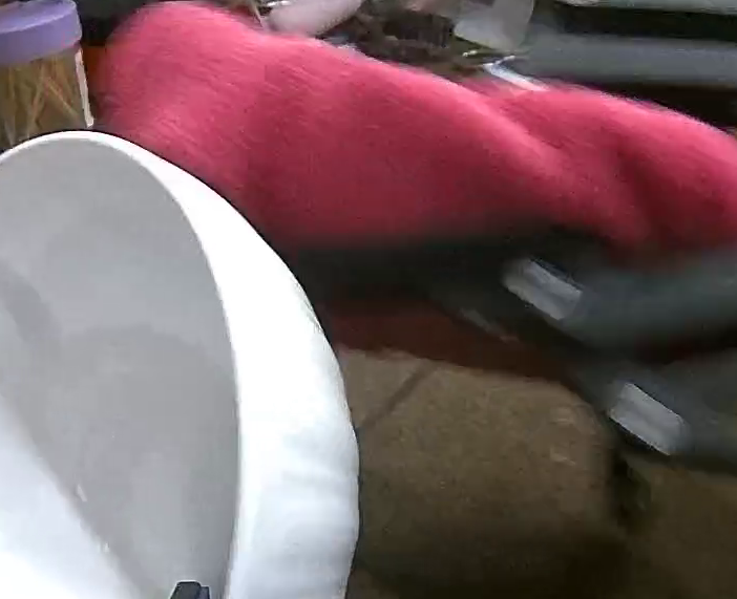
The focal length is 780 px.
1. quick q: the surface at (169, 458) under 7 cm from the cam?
Nope
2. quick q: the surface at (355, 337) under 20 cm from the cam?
Yep
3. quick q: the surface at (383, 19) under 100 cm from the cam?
Yep
